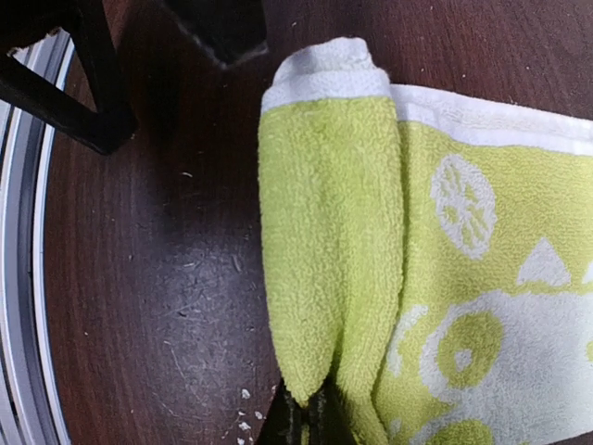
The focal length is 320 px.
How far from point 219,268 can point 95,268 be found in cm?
5.8

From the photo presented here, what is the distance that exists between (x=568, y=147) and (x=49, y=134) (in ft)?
0.776

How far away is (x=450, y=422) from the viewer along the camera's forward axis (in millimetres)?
79

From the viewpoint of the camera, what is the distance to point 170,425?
0.339 ft

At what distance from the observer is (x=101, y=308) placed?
111 mm

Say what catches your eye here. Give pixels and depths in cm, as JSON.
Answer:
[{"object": "table", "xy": [139, 231], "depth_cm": 11.2}]

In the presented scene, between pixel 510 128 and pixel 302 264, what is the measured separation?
0.296 feet

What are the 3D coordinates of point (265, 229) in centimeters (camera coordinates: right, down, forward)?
(-0.9, 0.2, 8.1)

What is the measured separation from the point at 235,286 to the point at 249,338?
0.77 inches

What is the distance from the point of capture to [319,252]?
0.255 ft

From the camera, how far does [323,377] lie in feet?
0.255

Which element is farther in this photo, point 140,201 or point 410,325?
point 140,201

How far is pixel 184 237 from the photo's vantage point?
0.110 m

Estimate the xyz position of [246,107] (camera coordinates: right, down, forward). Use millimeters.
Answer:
(-21, -43, 112)

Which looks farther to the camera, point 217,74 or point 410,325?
point 217,74

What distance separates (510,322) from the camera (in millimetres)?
84

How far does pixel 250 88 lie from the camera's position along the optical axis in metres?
0.113
